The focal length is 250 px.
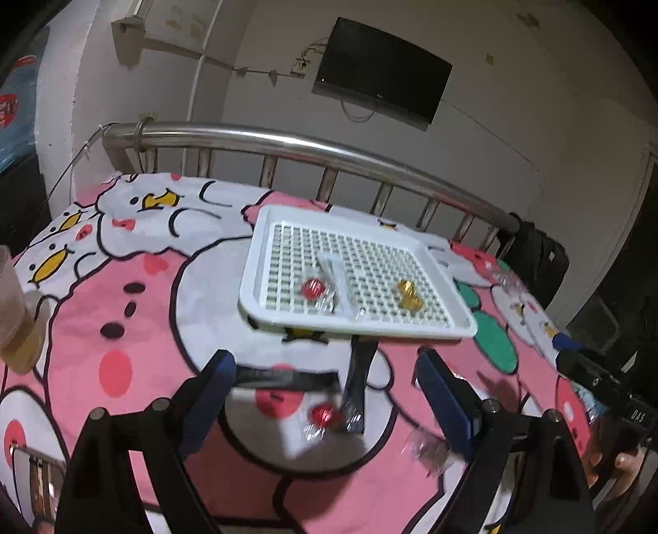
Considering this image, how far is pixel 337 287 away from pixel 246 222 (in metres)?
0.208

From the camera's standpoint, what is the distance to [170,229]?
0.328m

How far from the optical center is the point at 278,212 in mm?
415

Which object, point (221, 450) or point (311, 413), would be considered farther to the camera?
point (311, 413)

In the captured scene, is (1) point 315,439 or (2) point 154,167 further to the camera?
(2) point 154,167

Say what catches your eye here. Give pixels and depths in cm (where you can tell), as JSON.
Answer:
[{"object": "clear stick packet", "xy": [337, 275]}, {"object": "clear-wrapped sweet", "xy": [427, 449]}, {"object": "foot rail", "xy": [287, 143], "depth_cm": 45.1}, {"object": "dark snack packet", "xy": [357, 382], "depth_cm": 22.7}, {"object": "red wrapped candy", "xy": [312, 287], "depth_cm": 28.8}, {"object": "white slotted tray", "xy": [460, 328], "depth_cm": 29.7}]

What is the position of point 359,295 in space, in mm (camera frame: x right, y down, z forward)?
(45, 16, 334)

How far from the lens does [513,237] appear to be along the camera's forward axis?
69.1cm

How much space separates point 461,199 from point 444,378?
641mm

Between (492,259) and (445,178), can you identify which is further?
(445,178)

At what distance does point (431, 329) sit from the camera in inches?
10.96

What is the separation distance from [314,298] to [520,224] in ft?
2.643

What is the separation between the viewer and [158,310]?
8.68 inches

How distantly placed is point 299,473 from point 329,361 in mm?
120

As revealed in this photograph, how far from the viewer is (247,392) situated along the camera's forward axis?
0.201m

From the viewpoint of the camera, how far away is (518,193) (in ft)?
5.315

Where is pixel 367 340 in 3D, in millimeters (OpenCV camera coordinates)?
(49, 66, 282)

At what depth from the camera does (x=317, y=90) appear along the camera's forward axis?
1.148 meters
